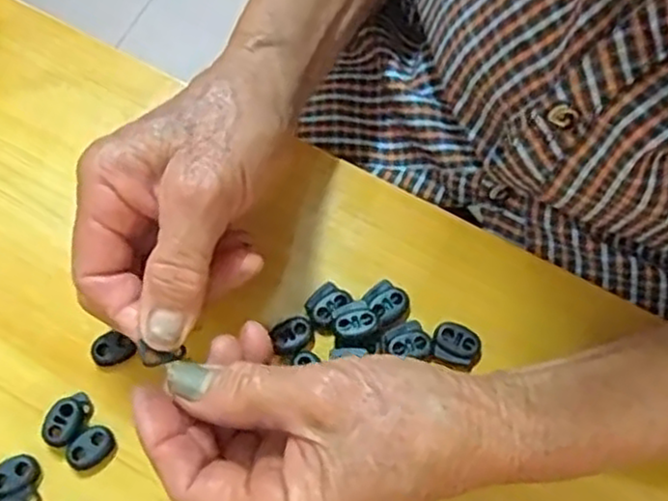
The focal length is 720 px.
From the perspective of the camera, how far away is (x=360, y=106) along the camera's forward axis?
0.406 meters

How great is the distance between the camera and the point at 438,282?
0.352 meters

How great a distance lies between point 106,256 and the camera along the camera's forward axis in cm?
27.6

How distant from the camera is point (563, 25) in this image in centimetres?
30.1

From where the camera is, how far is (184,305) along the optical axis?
0.269 meters

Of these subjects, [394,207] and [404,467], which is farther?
[394,207]

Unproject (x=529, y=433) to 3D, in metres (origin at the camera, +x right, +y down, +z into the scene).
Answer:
(0.068, 0.064, 0.253)

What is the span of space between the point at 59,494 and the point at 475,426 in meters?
0.183

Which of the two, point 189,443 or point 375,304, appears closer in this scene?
point 189,443

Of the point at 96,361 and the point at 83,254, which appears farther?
the point at 96,361

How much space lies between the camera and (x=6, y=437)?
30.7 cm

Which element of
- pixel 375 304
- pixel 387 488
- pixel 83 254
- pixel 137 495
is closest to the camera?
pixel 387 488

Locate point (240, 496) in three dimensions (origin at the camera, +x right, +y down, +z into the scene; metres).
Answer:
(-0.032, 0.083, 0.236)

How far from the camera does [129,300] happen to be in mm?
276

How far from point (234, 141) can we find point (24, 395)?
0.507 ft

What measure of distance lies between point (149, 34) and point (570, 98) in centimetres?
80.2

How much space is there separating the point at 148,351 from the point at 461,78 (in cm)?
19.1

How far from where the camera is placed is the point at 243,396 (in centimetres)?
25.2

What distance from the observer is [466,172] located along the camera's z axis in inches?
14.48

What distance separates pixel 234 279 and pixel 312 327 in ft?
0.165

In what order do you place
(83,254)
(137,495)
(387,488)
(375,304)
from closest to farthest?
1. (387,488)
2. (83,254)
3. (137,495)
4. (375,304)

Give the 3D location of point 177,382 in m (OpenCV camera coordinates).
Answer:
(-0.059, 0.050, 0.265)
